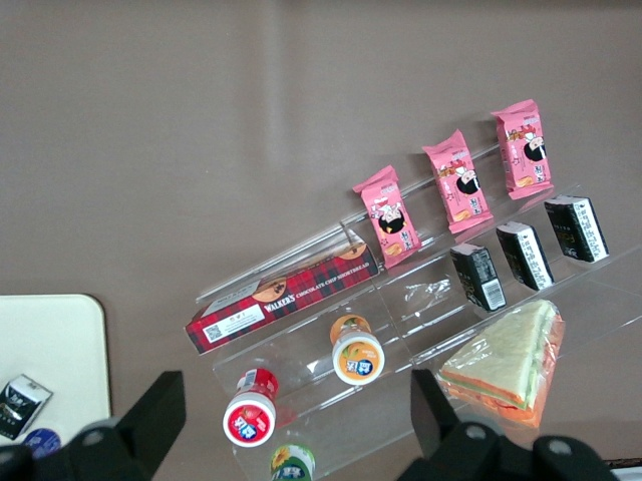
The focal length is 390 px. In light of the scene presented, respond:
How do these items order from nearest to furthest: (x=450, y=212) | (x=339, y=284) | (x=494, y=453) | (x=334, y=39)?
(x=494, y=453), (x=339, y=284), (x=450, y=212), (x=334, y=39)

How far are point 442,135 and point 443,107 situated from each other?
40 mm

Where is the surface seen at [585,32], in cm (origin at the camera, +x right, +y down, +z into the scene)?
(37.3, -30.0, 55.0)

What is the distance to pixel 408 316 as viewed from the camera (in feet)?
1.898

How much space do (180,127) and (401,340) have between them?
1.462ft

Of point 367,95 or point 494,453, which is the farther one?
point 367,95

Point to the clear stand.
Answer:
(402,302)

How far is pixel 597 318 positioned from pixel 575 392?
0.123 meters

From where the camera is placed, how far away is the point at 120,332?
56.6 centimetres

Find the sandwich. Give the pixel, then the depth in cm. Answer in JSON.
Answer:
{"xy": [508, 364], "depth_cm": 35.8}

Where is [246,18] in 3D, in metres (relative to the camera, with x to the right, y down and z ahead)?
(-0.110, -0.309, 0.532)

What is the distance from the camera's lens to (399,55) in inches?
21.42

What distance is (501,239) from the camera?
0.470 m

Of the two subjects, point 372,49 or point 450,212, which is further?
point 372,49

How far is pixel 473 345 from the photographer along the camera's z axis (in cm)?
41.9

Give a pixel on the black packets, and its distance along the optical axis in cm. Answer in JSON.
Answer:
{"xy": [525, 254], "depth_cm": 43.3}

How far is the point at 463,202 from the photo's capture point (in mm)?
502

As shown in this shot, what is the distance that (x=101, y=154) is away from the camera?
1.777 ft

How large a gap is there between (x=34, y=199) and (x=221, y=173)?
0.877 ft

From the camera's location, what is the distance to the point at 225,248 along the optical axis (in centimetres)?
56.0
